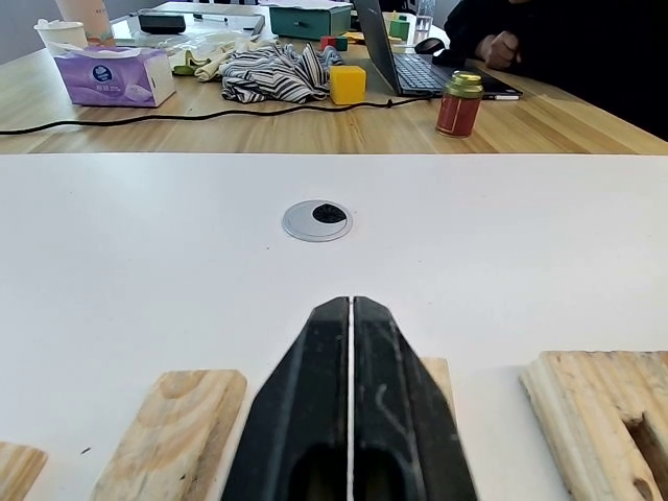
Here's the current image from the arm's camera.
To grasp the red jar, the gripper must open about 4.9 centimetres.
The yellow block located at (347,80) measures 5.8 centimetres across.
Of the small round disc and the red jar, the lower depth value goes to the small round disc.
